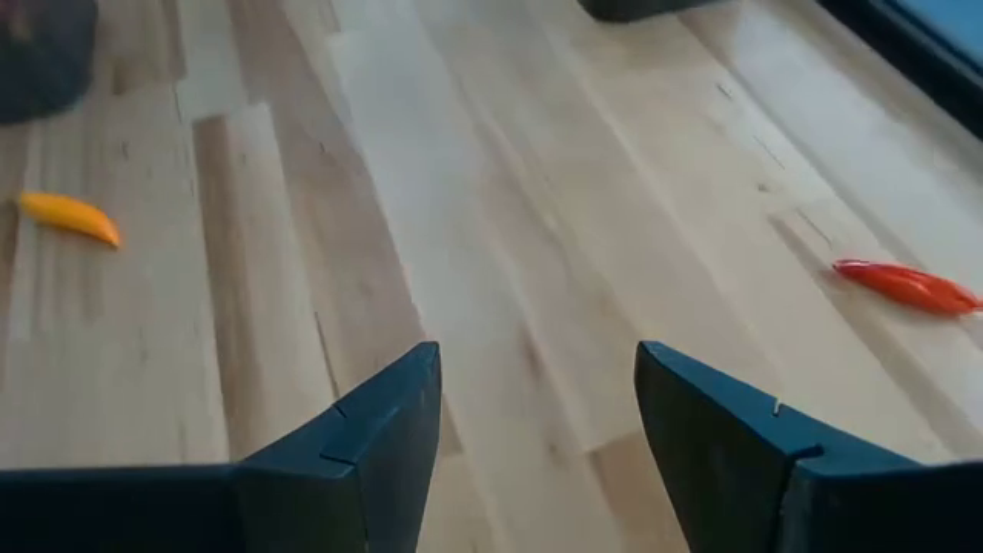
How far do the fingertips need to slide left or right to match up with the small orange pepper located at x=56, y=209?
left 229 mm

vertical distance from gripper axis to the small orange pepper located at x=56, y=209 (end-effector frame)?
up 2 mm

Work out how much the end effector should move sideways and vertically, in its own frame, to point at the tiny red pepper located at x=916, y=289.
right 172 mm, then down 26 mm

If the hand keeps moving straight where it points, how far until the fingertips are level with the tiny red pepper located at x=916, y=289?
about 107 mm

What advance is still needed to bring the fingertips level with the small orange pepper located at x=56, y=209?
about 142 mm

